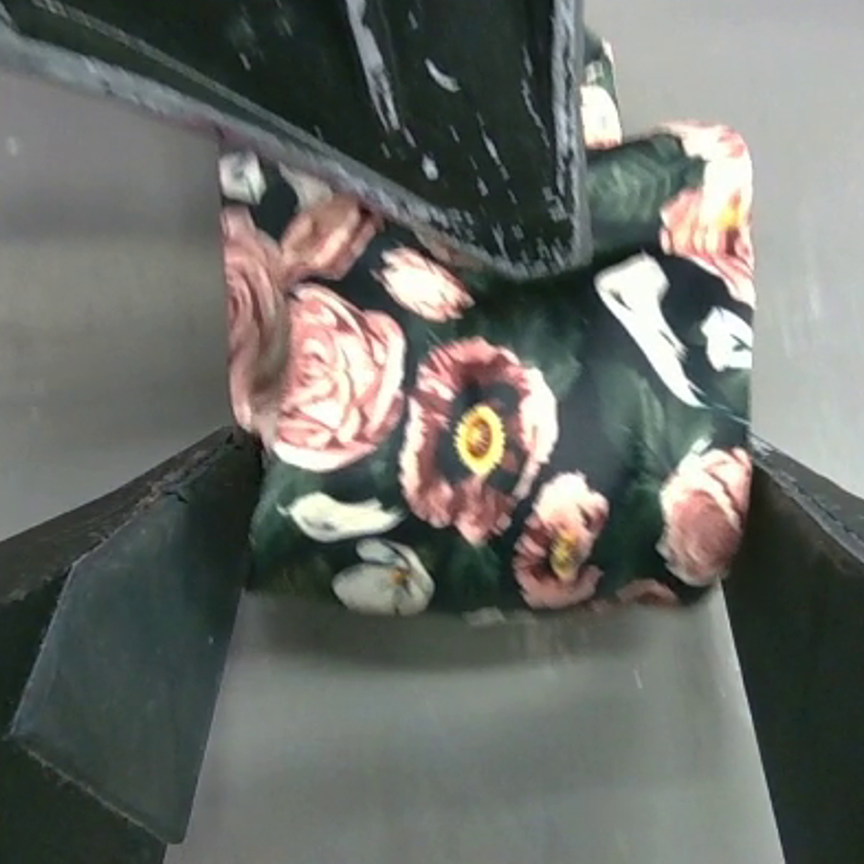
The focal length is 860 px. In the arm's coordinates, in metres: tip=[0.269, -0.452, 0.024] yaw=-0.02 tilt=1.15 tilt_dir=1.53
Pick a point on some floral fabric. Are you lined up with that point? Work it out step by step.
Floral fabric: at (493, 445)
Where the gripper would land if lowered straight down: (478, 448)
Error right in the picture ≈ 0.001 m
Error up in the picture ≈ -0.005 m
Picture right, in the arm's axes = (cos(yaw), sin(yaw)) = (cos(-0.02), sin(-0.02)) = (1.000, -0.020)
Picture up, in the arm's axes = (-sin(yaw), cos(yaw)) = (0.020, 1.000)
Move = error right * picture right + error up * picture up = 0.001 * (1.000, -0.020) + (-0.005) * (0.020, 1.000) = (0.001, -0.005) m
New position = tip + move = (0.269, -0.452) + (0.001, -0.005) = (0.270, -0.457) m
Length of the move = sqrt(0.001^2 + (-0.005)^2) = 0.005 m
Lined up (within 0.02 m)? 0.005 < 0.02, so yes
